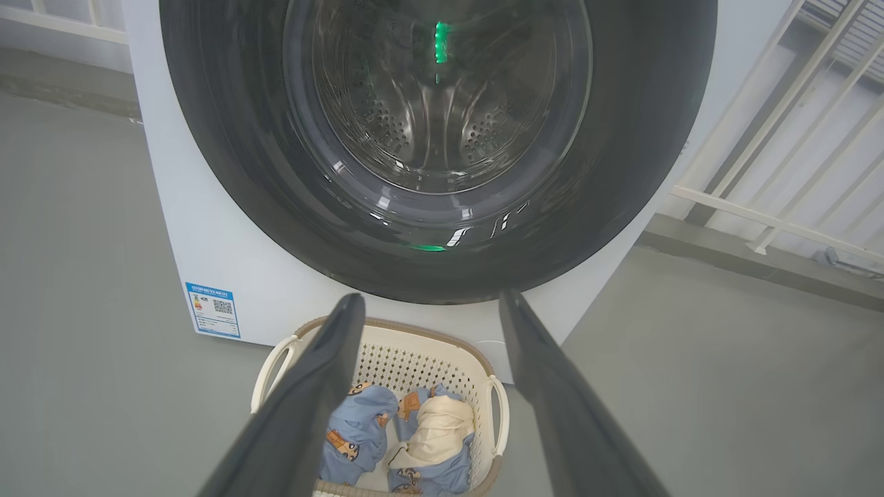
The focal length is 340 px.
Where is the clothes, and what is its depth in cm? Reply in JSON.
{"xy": [359, 431], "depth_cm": 41.3}
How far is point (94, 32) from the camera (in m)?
1.00
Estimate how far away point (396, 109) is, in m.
0.37
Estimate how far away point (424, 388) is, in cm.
54.3
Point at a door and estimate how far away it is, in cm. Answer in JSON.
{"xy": [275, 206], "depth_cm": 36.7}
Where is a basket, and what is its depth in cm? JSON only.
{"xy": [387, 334], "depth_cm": 51.2}
